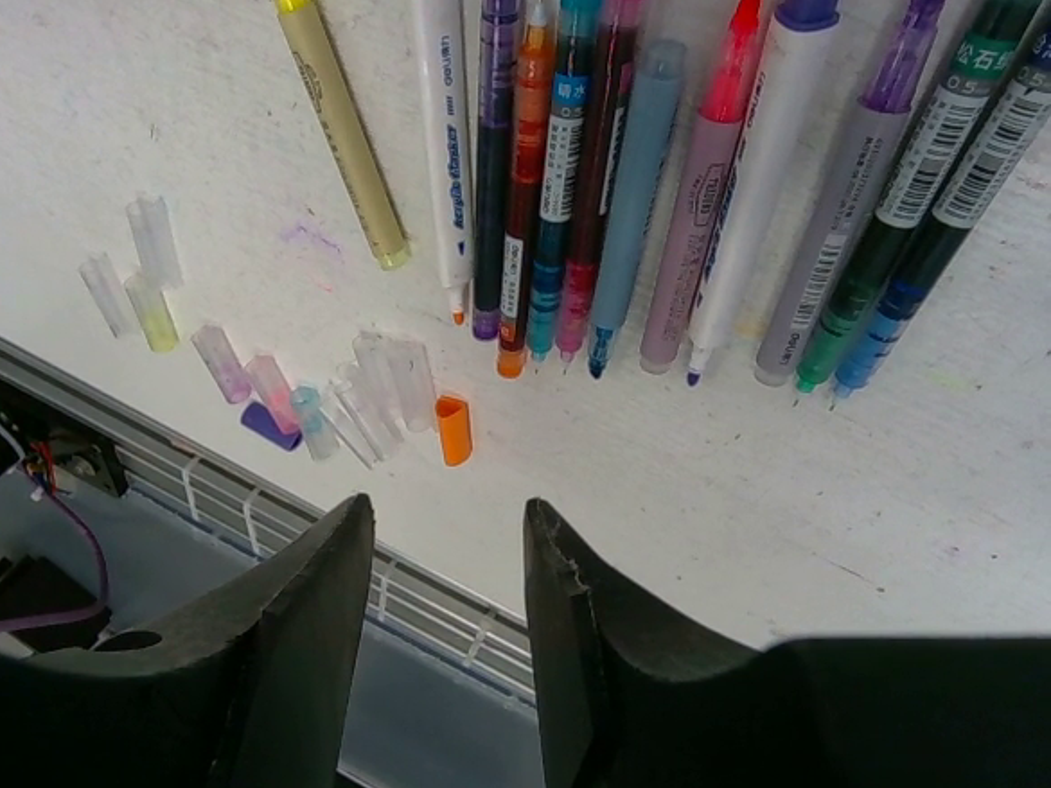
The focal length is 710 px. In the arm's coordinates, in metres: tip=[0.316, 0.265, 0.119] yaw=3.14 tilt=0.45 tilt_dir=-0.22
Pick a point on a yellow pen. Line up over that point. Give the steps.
Yellow pen: at (302, 24)
Where the gripper would land: (594, 286)
Offset right in the picture ~ -0.090 m
Offset up in the picture ~ 0.061 m
Picture right, in the arm's axes = (cos(yaw), sin(yaw)) = (cos(3.14), sin(3.14)) = (-1.000, 0.002)
Picture up, in the arm's axes = (-sin(yaw), cos(yaw)) = (-0.002, -1.000)
Move = offset right * picture right + offset up * picture up = -0.090 * (-1.000, 0.002) + 0.061 * (-0.002, -1.000) = (0.090, -0.061) m
New position = tip + move = (0.316, 0.265) + (0.090, -0.061) = (0.406, 0.204) m
Distance to move = sqrt(0.090**2 + (-0.061)**2) = 0.109 m
Lined up to begin with (within 0.02 m)? 0.109 >= 0.02, so no
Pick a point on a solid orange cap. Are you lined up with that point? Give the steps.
Solid orange cap: at (453, 419)
Where the gripper would land: (594, 286)
Offset right in the picture ~ -0.050 m
Offset up in the picture ~ -0.080 m
Picture right, in the arm's axes = (cos(yaw), sin(yaw)) = (cos(3.14), sin(3.14)) = (-1.000, 0.002)
Picture up, in the arm's axes = (-sin(yaw), cos(yaw)) = (-0.002, -1.000)
Move = offset right * picture right + offset up * picture up = -0.050 * (-1.000, 0.002) + (-0.080) * (-0.002, -1.000) = (0.050, 0.080) m
New position = tip + move = (0.316, 0.265) + (0.050, 0.080) = (0.366, 0.345) m
Distance to move = sqrt(0.050**2 + 0.080**2) = 0.094 m
Lined up (within 0.02 m)? 0.094 >= 0.02, so no
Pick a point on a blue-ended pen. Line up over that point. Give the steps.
Blue-ended pen: at (658, 90)
Where the gripper would land: (594, 286)
Offset right in the picture ~ 0.010 m
Offset up in the picture ~ 0.059 m
Picture right, in the arm's axes = (cos(yaw), sin(yaw)) = (cos(3.14), sin(3.14)) = (-1.000, 0.002)
Picture up, in the arm's axes = (-sin(yaw), cos(yaw)) = (-0.002, -1.000)
Move = offset right * picture right + offset up * picture up = 0.010 * (-1.000, 0.002) + 0.059 * (-0.002, -1.000) = (-0.010, -0.059) m
New position = tip + move = (0.316, 0.265) + (-0.010, -0.059) = (0.306, 0.206) m
Distance to move = sqrt((-0.010)**2 + (-0.059)**2) = 0.060 m
Lined up to begin with (within 0.02 m)? 0.060 >= 0.02, so no
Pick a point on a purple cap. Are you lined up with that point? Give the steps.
Purple cap: at (257, 419)
Where the gripper would land: (594, 286)
Offset right in the picture ~ -0.161 m
Offset up in the picture ~ -0.125 m
Picture right, in the arm's axes = (cos(yaw), sin(yaw)) = (cos(3.14), sin(3.14)) = (-1.000, 0.002)
Picture up, in the arm's axes = (-sin(yaw), cos(yaw)) = (-0.002, -1.000)
Move = offset right * picture right + offset up * picture up = -0.161 * (-1.000, 0.002) + (-0.125) * (-0.002, -1.000) = (0.161, 0.125) m
New position = tip + move = (0.316, 0.265) + (0.161, 0.125) = (0.477, 0.390) m
Distance to move = sqrt(0.161**2 + 0.125**2) = 0.204 m
Lined up (within 0.02 m)? 0.204 >= 0.02, so no
